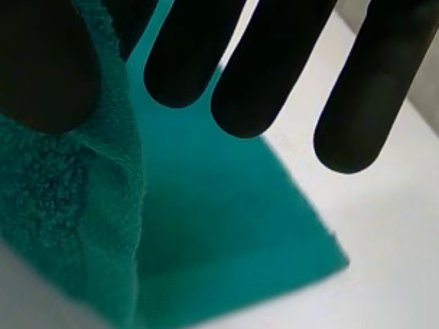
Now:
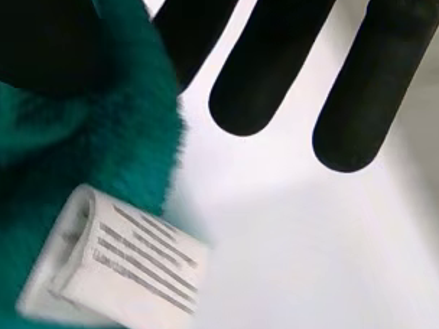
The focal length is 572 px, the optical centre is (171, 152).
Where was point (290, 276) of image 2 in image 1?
[434, 270]
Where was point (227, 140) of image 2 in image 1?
hidden
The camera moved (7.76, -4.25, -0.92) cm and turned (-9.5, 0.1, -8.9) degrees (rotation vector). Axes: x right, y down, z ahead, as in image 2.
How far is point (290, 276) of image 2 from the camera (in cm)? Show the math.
Same point in image 1: (434, 270)
Lens distortion: small
Without the rotation = (434, 270) rotated by (9.5, -0.1, 8.9) degrees = (413, 212)
Parallax in x = 413 − 290 = 123 px
Pixels from centre = 413 − 171 = 242 px
Depth = (focal length × move right − pixels from centre × move ahead) ÷ parallax = (572 × 7.76 − 242 × (-0.92)) ÷ 123 = (4438.72 − (-222.64)) ÷ 123 = 4661.36 ÷ 123 = 37.9 cm
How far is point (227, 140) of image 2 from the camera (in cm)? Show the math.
Same point in image 1: hidden, so can't triangulate
Estimated depth ≈ 39.7 cm
